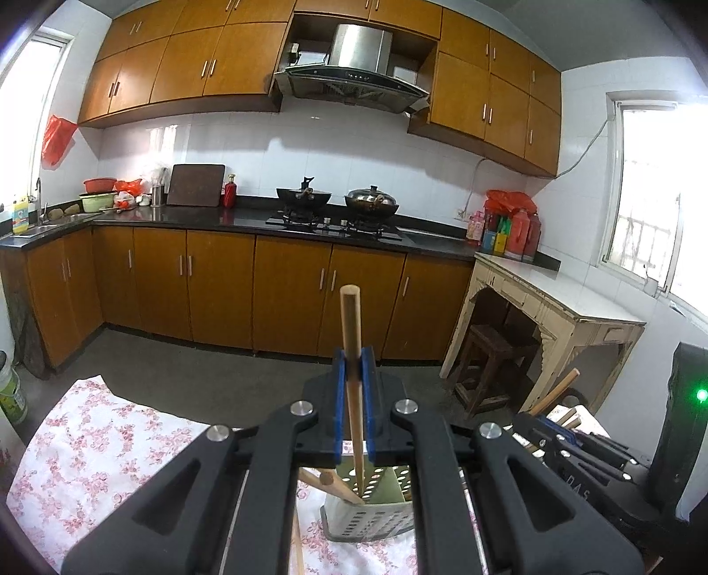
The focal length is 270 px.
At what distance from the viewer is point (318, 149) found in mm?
1620

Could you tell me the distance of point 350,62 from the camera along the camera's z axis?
116.8cm

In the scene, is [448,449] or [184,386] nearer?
[448,449]

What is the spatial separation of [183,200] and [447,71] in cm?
189.8

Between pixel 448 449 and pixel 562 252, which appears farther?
pixel 562 252

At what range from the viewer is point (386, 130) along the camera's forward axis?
1622mm

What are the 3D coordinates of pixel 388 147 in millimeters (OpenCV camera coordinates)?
(239, -963, 1668)

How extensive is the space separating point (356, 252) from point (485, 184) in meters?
1.291

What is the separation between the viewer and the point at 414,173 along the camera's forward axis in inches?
68.90

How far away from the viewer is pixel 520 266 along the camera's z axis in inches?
50.42

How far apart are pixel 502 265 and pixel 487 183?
1.018m

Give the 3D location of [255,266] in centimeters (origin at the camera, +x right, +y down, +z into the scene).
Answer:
(-48.6, -11.3, 129.0)

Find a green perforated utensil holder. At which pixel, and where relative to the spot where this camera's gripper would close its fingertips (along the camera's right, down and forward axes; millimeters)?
[375, 508], offset (20, 159, 50)

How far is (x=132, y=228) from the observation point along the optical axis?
3.612 feet

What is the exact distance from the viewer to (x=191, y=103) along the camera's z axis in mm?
1163

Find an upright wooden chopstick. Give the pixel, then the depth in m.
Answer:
(352, 336), 0.108 m

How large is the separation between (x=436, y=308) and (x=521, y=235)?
836mm

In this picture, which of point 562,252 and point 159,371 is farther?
point 562,252

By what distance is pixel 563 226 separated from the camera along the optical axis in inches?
57.87

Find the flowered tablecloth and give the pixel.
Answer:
[98,442]
